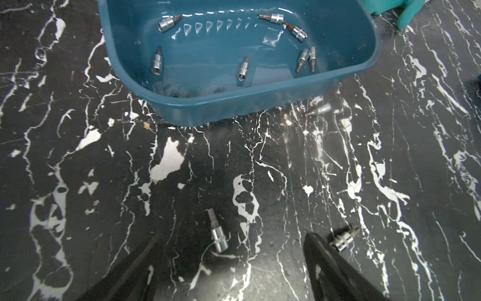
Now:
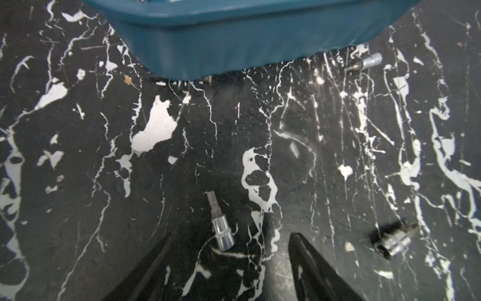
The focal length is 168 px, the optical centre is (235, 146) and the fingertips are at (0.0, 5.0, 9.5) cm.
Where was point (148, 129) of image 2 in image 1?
[162, 162]
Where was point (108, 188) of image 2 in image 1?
[132, 209]
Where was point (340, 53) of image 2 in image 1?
[302, 102]
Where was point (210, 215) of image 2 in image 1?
[209, 227]
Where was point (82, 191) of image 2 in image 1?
[113, 212]
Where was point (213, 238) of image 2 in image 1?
[212, 244]
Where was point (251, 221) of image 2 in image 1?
[240, 230]
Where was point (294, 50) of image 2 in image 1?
[268, 105]
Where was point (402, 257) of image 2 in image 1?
[350, 253]
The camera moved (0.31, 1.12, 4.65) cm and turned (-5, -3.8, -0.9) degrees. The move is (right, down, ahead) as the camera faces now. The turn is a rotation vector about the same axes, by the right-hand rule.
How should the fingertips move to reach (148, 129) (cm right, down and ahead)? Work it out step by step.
In image 1: (162, 162)
Lens distortion: small
Without the rotation = (162, 162) rotated by (5, 3.8, 0.9) degrees = (175, 146)
Parallax in x = 175 - 148 = 27 px
Pixels from centre = 175 - 235 = -60 px
Depth = (focal length · move right - pixels from centre · move ahead) / parallax = (168 · 0.31 - (-60) · 4.65) / 27 = (52.08 - (-279)) / 27 = 331.08 / 27 = 12.3 cm
Right of the camera = (x - centre x) · depth / focal length = (148 - 235) · 12.3 / 168 = -6.4 cm
Down from the camera = (y - centre y) · depth / focal length = (129 - 146) · 12.3 / 168 = -1.2 cm
Offset = (right, down, depth) - fingertips = (-6.4, -1.2, 12.3) - (0.0, 5.0, 9.5) = (-6.4, -6.2, 2.8) cm
Between the fingers? no
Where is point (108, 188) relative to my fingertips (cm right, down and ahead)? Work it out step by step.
In image 1: (132, 209)
Lens distortion: small
Without the rotation = (132, 209) rotated by (5, 3.8, 0.9) degrees = (148, 189)
Parallax in x = 148 - 108 = 40 px
Pixels from centre = 148 - 235 = -87 px
Depth = (focal length · move right - pixels from centre · move ahead) / parallax = (168 · 0.31 - (-87) · 4.65) / 40 = (52.08 - (-404.55)) / 40 = 456.63 / 40 = 11.4 cm
Right of the camera ≈ -8.6 cm
Down from the camera ≈ 2.6 cm
Offset = (right, down, depth) - fingertips = (-8.6, 2.6, 11.4) - (0.0, 5.0, 9.5) = (-8.6, -2.4, 1.9) cm
Between the fingers? no
